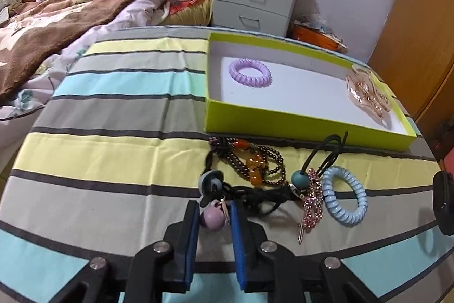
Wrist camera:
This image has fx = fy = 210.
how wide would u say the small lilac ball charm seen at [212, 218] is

1.5 cm.

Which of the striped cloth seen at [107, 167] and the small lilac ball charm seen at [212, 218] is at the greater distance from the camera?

The striped cloth.

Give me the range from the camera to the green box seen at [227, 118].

16.5 cm.

